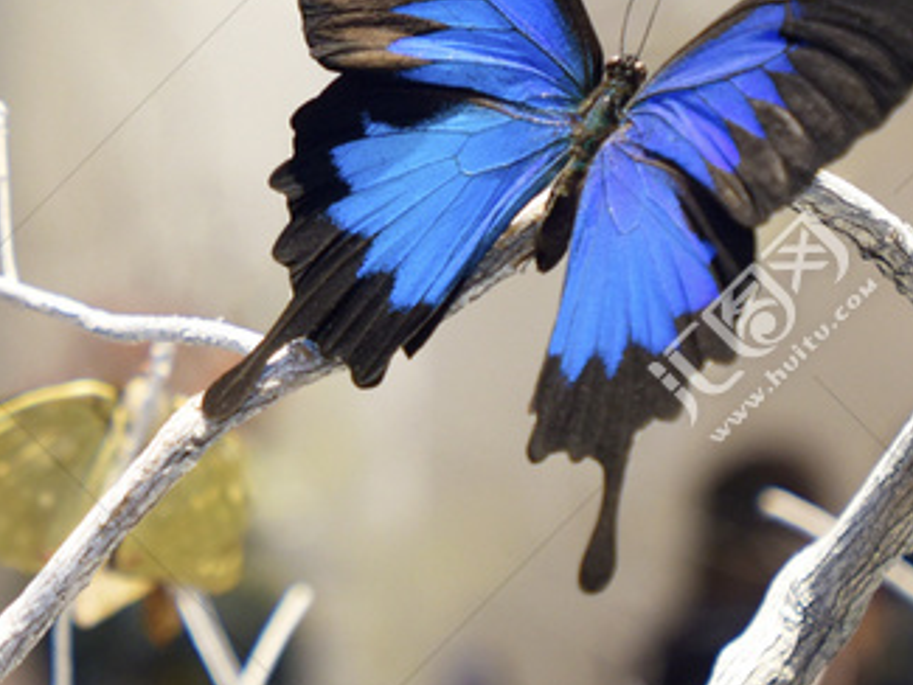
[INFO] farther target (pixel (543, 127), pixel (591, 641)): Pixel (591, 641).
[INFO] lens-to-butterfly specimen at (552, 127) distance: 0.297 meters.
[INFO] pixel (543, 127) → pixel (653, 287) length: 0.026 meters.
